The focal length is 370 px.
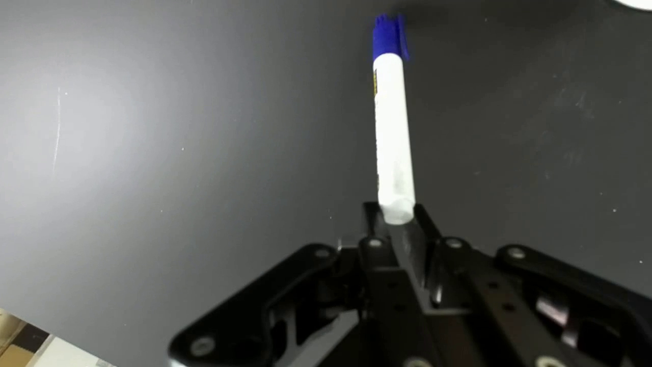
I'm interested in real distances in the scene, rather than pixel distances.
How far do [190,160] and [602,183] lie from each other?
1.080 feet

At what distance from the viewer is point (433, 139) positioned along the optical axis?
28.2 centimetres

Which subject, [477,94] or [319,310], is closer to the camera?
[319,310]

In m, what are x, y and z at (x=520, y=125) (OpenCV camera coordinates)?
(0.139, -0.043, 0.271)

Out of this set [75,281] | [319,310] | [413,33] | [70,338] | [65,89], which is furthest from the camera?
[70,338]

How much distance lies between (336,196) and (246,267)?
0.129m

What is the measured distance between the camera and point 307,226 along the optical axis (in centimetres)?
33.8

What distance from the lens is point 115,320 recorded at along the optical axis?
0.435 metres

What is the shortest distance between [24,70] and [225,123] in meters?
0.145

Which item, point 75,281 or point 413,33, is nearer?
point 413,33

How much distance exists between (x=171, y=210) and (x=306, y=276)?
0.874 feet

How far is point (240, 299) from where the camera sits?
9.8 centimetres

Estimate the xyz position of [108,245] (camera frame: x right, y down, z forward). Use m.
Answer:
(-0.215, 0.059, 0.366)

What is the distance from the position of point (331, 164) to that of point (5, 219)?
0.315m

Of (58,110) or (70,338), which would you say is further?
(70,338)

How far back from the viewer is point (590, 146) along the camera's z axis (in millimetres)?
277

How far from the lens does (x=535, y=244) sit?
333 millimetres

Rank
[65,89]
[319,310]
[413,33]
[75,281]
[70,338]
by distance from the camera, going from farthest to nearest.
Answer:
[70,338] > [75,281] > [65,89] > [413,33] > [319,310]

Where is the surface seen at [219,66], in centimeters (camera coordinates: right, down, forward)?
(-7.6, -8.3, 26.0)

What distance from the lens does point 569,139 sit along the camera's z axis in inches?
10.83

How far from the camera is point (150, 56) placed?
259mm

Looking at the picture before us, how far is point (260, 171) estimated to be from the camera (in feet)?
1.010

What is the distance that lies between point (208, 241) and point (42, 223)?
15.6 cm
